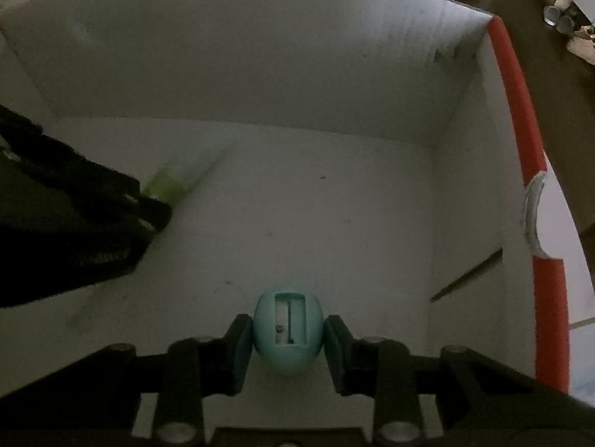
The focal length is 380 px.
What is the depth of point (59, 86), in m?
0.217
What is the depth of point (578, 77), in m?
1.313
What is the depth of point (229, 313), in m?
0.195
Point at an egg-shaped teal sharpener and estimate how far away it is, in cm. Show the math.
Location: (288, 320)
Endpoints: (288, 286), (288, 374)
Size in pixels = 374 − 286 = 88 px
Physical size ≈ 3.4 cm
Depth = focal length × physical size / size in pixels = 380 × 3.4 / 88 = 14.7 cm
